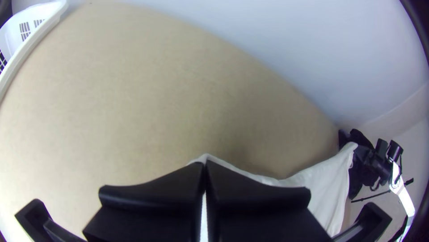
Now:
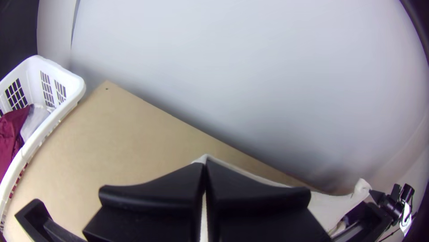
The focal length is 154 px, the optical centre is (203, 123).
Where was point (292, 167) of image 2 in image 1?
[296, 87]
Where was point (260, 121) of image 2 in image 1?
[261, 27]
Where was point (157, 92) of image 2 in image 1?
[146, 6]
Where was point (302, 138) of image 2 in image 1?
[306, 52]
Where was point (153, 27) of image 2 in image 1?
out of view
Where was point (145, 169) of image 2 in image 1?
[136, 58]
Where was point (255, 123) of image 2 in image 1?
[256, 29]
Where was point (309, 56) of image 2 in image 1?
out of view
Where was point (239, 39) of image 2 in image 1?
out of view
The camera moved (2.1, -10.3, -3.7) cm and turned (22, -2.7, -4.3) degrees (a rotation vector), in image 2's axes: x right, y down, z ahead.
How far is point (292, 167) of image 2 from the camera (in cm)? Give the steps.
Same point in image 1: (296, 87)
Lens distortion: too large to triangulate
Depth: about 57.4 cm
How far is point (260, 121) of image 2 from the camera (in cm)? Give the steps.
Same point in image 1: (261, 27)
Lens distortion: too large to triangulate
Depth: about 46.9 cm
